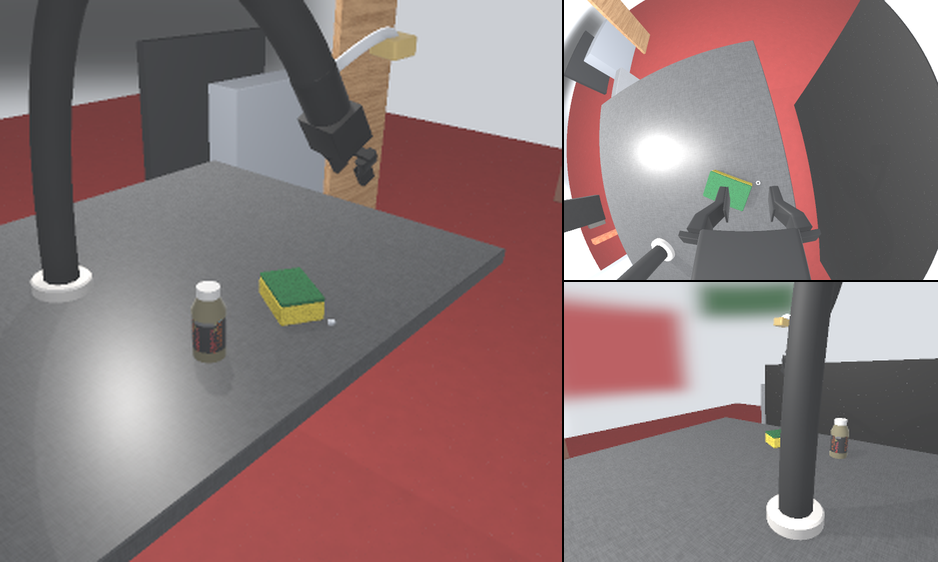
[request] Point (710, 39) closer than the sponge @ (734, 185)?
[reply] No.
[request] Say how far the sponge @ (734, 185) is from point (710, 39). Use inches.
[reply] 69.4
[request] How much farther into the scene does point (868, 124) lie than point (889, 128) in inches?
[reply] 4.0
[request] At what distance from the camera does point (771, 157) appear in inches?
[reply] 14.1
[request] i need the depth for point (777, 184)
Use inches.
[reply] 13.8
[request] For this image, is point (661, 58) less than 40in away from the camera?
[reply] No.
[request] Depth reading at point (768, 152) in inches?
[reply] 14.2
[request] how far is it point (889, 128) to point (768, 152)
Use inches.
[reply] 15.6
